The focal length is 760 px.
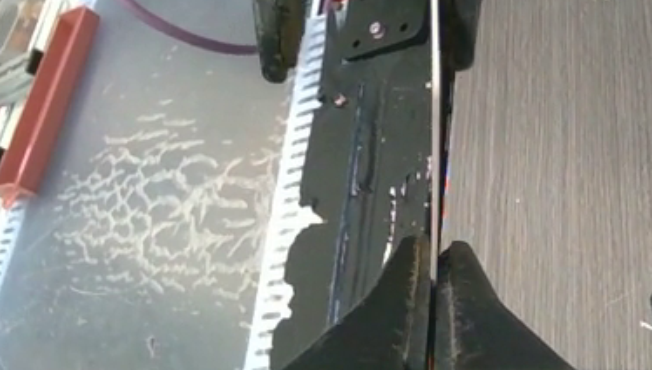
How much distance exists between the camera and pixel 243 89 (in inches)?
23.38

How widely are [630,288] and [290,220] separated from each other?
233 millimetres

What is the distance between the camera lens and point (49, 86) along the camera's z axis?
2.568 feet

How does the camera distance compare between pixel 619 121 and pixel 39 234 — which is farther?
pixel 39 234

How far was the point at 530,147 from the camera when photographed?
1.293 feet

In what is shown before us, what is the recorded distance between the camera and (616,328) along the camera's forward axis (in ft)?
1.062

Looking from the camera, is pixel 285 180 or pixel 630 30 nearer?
pixel 630 30

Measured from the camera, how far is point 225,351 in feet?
1.598

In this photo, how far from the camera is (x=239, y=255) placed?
51.6cm

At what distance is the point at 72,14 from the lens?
2.694 feet

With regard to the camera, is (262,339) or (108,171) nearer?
(262,339)

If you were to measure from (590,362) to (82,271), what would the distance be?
442mm

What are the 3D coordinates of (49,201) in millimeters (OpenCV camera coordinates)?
(-245, 14, 730)

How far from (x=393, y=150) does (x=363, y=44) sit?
89mm

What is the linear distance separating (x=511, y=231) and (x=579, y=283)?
5.0 cm

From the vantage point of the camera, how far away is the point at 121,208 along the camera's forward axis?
64.0cm

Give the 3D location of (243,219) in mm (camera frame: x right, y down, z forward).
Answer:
(-54, 23, 529)
